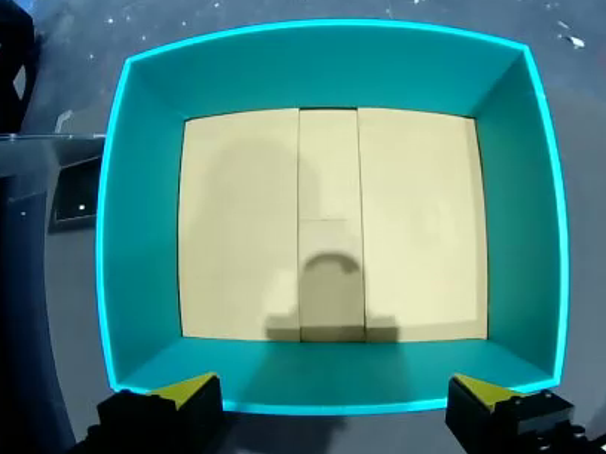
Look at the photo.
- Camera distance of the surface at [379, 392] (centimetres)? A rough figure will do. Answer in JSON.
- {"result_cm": 20}
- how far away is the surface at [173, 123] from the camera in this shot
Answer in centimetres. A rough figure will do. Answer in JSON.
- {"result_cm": 34}
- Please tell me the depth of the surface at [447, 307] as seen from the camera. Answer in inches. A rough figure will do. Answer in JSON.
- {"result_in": 12}
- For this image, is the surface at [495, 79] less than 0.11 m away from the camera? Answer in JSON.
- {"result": false}
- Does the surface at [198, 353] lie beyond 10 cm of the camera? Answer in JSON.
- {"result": true}
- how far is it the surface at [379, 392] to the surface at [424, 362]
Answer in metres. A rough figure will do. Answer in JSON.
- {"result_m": 0.07}
